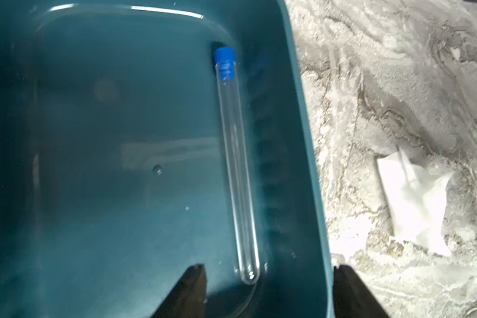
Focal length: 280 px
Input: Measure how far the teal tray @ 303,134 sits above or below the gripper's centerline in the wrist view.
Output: up 1.1 centimeters
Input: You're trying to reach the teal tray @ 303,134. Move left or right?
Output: right
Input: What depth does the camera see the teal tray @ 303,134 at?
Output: 16.5 centimeters
